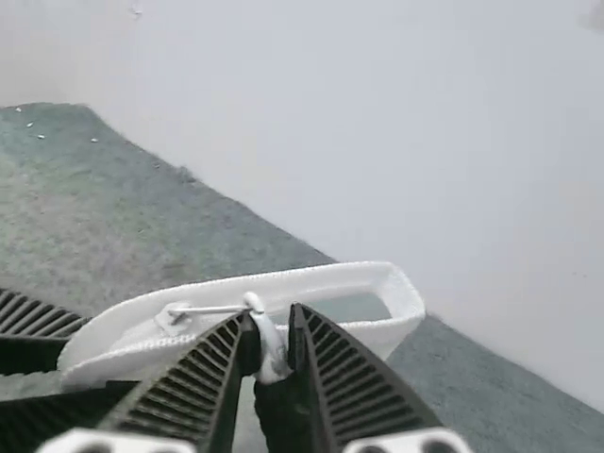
A string stretched from the point at (247, 343) to the point at (503, 389) would measure 0.408 m.
From the lens, the point at (569, 205) is about 0.402 m away.
The depth of the point at (324, 82) is 0.484 m.
The vector from the point at (152, 226) to the point at (275, 220) has a length of 0.157 m.
The point at (503, 389) sits 0.442 m from the camera.
The estimated depth of the point at (566, 37) from the camera is 0.361 m.
Looking through the camera, the point at (247, 343) is about 0.123 m away.
